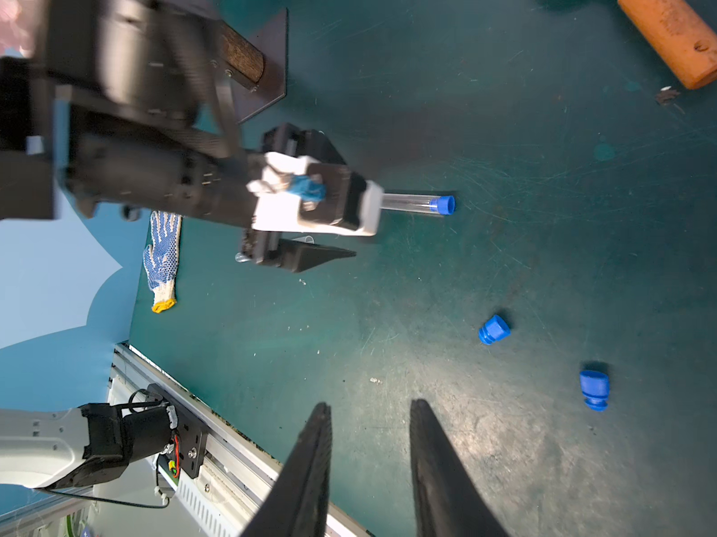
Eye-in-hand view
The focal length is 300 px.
> The spot at column 110, row 100 nearer to the lens than the spot at column 274, row 40?
A. Yes B. No
A
> The spot at column 582, row 88 to the spot at column 629, row 375, how far?
A. 1.8 inches B. 3.7 inches C. 15.8 inches D. 7.7 inches
D
> Need the closer of the spot at column 403, row 251 and the spot at column 162, row 119 to the camera.
A. the spot at column 403, row 251 B. the spot at column 162, row 119
B
> Looking at this photo, what's the depth of the spot at column 629, row 375?
A. 7.7 inches B. 12.2 inches
A
> How far into the scene is the spot at column 582, row 88, counting from the camera?
A. 4.8 inches B. 15.7 inches C. 8.7 inches D. 28.5 inches
C
> i need the depth for the spot at column 665, row 343
A. 7.4 inches B. 2.5 inches C. 4.3 inches D. 1.4 inches
A
> How distant is the spot at column 274, row 40 from the spot at column 403, row 251?
A. 46.6 inches B. 15.5 inches C. 32.3 inches D. 22.4 inches
B
> Roughly how far is the spot at column 665, row 343 from the spot at column 162, row 119 in the actual scene?
A. 28.2 inches B. 133.0 inches C. 61.2 inches D. 13.0 inches
D
